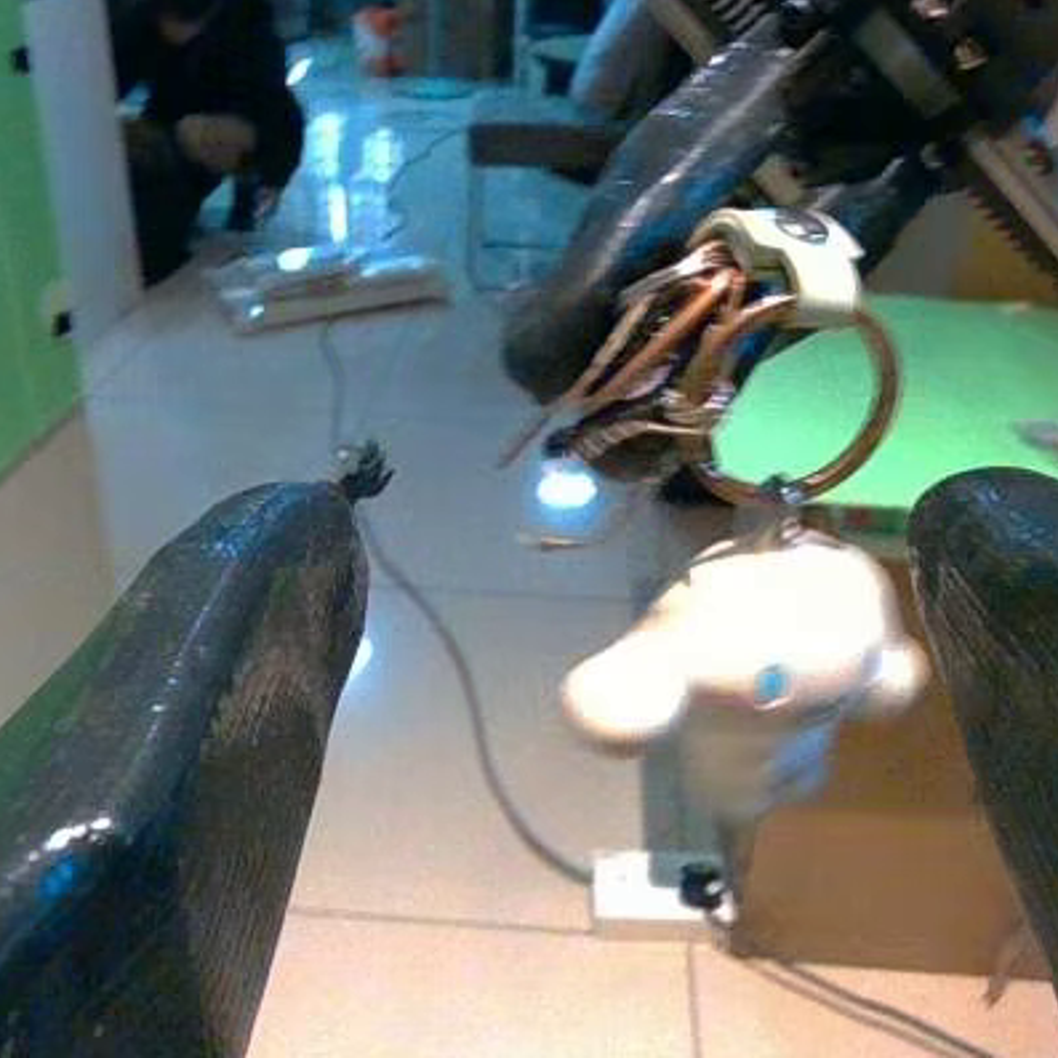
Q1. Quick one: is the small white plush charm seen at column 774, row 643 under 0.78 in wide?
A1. No.

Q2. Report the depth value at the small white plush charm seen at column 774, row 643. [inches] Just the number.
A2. 5.5

